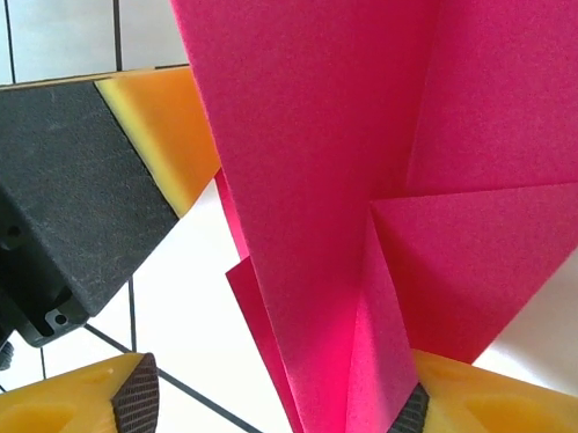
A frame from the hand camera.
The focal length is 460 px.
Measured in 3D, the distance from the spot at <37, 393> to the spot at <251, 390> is 0.093 meters.
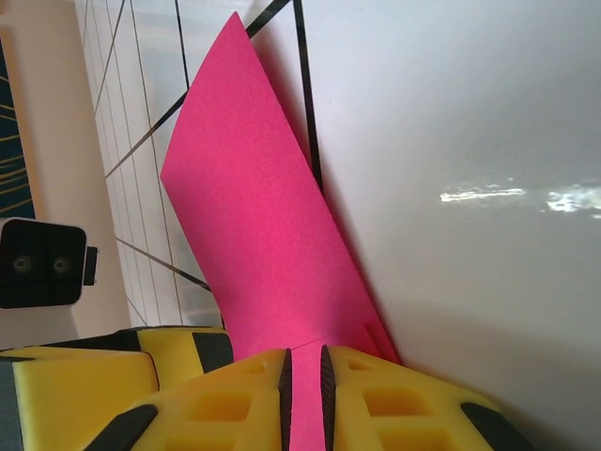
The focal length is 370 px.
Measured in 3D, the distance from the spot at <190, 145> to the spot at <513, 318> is 0.118 meters.
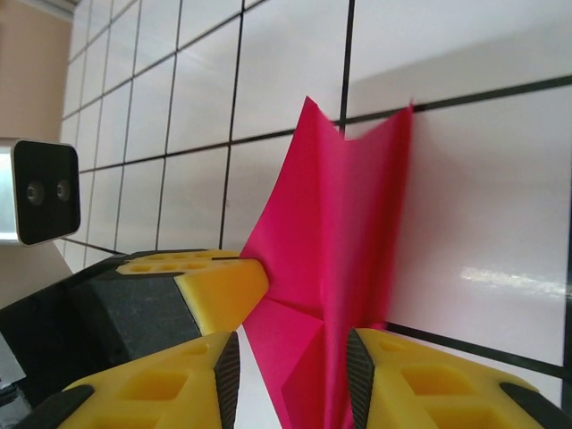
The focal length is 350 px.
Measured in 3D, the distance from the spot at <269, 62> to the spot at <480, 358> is 0.206 meters.
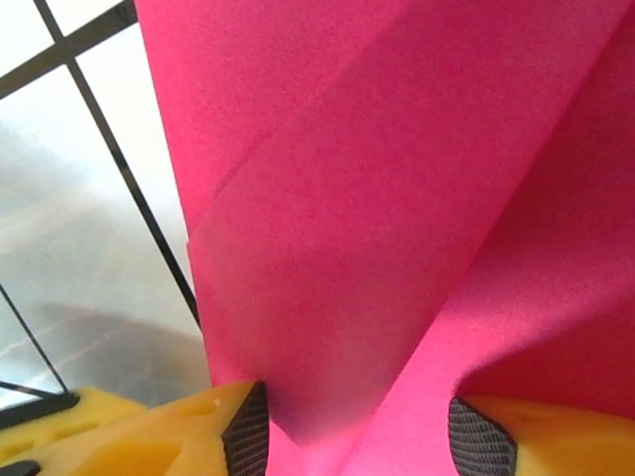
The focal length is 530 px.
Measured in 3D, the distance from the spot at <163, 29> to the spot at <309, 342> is 0.053 meters.
